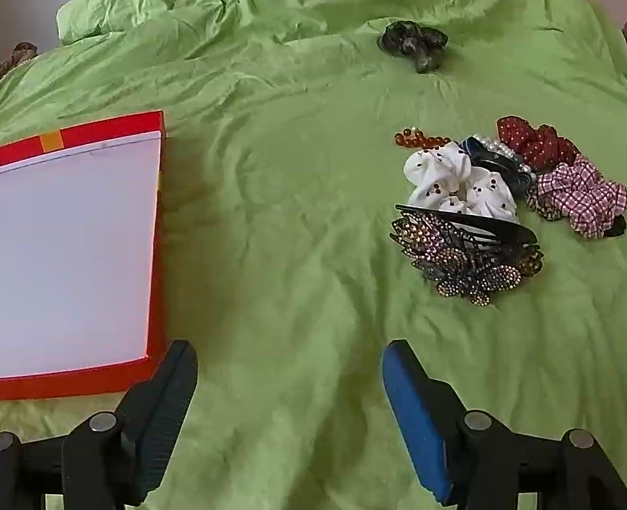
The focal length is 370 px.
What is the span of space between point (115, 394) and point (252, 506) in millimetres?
91

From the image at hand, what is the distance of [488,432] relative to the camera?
69 mm

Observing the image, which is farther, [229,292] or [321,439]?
[229,292]

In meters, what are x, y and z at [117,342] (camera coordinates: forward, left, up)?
(0.182, 0.108, -0.049)

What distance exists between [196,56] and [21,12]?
0.826m

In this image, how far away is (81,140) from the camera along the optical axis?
30.7 cm

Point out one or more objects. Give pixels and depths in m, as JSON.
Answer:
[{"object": "red dotted scrunchie", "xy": [535, 142], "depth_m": 0.308}, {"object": "red tray", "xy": [10, 385], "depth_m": 0.137}, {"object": "green sheet", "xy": [281, 220], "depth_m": 0.257}, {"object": "dark scrunchie", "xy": [416, 42], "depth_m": 0.435}, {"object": "rhinestone butterfly clip", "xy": [465, 257], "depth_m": 0.209}, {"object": "checked pink scrunchie", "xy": [581, 195], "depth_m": 0.239}]

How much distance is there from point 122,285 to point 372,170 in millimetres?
211

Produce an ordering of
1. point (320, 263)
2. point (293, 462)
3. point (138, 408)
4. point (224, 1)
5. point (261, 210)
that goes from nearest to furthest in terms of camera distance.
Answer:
1. point (138, 408)
2. point (293, 462)
3. point (320, 263)
4. point (261, 210)
5. point (224, 1)

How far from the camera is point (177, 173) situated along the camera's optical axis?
0.960ft

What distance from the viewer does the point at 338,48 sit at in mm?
477

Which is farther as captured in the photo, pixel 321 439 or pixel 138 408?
pixel 321 439

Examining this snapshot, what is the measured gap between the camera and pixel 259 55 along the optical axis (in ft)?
1.598

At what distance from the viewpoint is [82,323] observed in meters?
0.187

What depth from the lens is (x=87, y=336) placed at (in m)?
0.182

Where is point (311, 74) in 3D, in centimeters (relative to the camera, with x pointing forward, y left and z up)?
(43.0, 0.1, 22.5)

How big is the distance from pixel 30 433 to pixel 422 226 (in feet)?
0.842

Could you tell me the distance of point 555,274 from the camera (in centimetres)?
22.6
